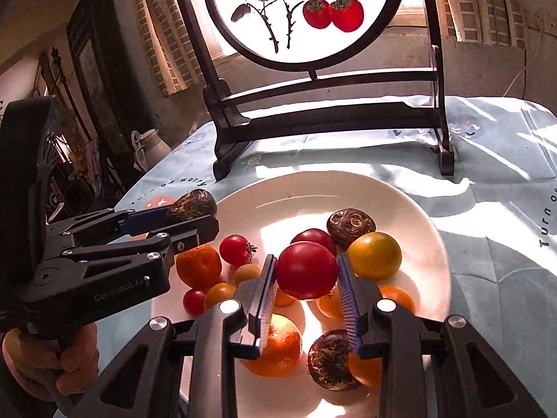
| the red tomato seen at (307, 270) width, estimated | 0.030 metres |
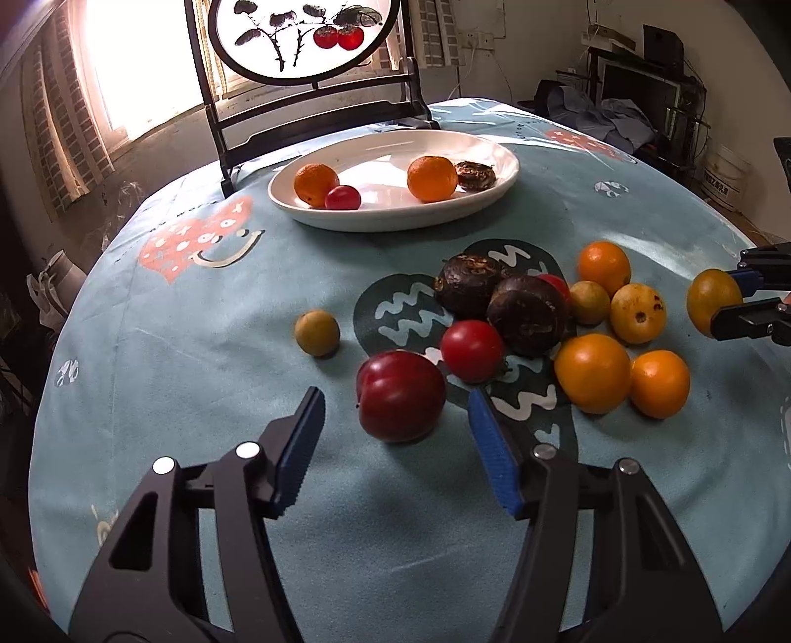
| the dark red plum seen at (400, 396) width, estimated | 0.035 metres |
